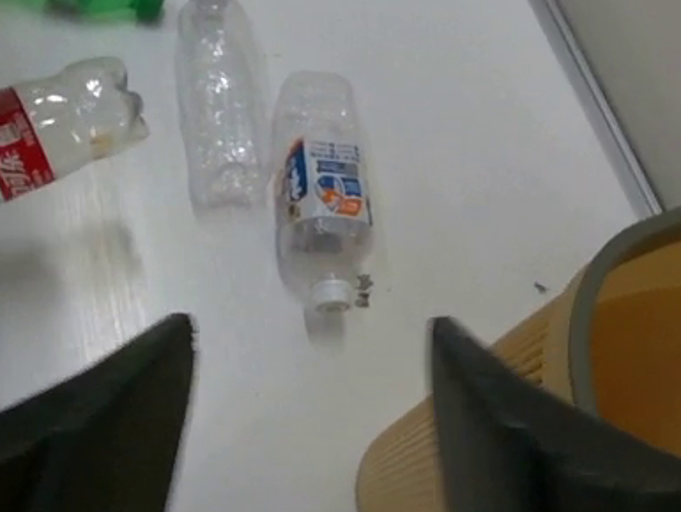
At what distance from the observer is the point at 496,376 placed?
0.11 m

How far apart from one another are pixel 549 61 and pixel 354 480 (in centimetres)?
49.3

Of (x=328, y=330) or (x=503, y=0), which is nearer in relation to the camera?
(x=328, y=330)

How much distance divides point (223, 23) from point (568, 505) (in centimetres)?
59.8

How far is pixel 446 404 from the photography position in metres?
0.12

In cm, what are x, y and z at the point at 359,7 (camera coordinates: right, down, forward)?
(1.9, -24.9, 69.2)

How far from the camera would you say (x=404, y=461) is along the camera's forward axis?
15.88 inches

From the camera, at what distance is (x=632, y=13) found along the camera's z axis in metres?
0.72

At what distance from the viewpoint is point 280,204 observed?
1.784 feet

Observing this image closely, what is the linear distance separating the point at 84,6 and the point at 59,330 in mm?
278

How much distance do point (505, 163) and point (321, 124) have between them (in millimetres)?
212

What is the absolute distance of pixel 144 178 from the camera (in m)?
0.55

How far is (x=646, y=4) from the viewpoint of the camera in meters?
0.70

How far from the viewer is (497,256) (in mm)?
617

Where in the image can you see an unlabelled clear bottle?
(216, 87)

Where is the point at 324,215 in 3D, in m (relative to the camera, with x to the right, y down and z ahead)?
(-0.012, -0.030, 0.508)

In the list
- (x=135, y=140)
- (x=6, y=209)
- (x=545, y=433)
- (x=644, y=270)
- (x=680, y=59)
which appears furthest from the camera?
(x=680, y=59)

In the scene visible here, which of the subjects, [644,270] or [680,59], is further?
[680,59]
